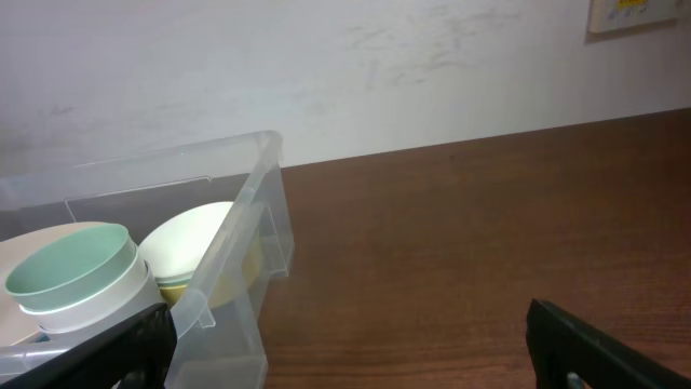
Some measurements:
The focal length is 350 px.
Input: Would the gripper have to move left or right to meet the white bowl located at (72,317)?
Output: Left.
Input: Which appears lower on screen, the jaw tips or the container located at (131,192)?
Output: The jaw tips.
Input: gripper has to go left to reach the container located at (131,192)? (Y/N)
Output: Y.
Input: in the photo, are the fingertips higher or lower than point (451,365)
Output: Higher.
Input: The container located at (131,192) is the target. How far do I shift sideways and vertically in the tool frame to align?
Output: Left: 26.6 cm and down: 10.9 cm.
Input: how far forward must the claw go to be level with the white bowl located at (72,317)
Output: ~11.6 cm.
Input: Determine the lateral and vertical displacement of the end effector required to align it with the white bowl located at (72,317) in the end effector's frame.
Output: Left: 19.4 cm and down: 11.3 cm.
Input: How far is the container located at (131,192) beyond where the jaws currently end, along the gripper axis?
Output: ~32.1 cm.
